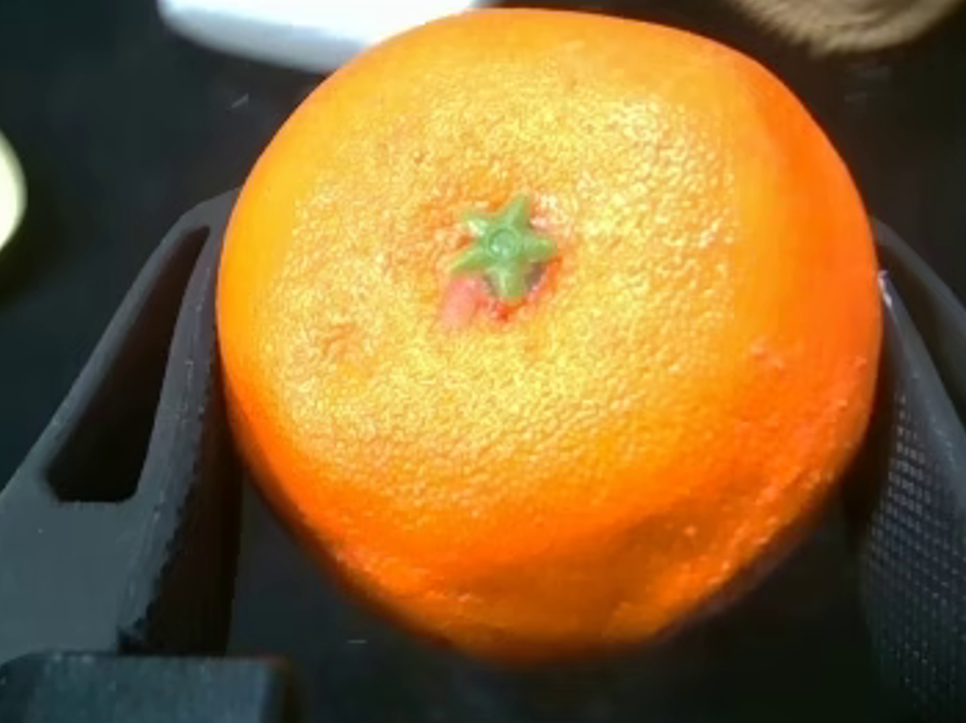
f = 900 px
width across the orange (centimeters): 6.9
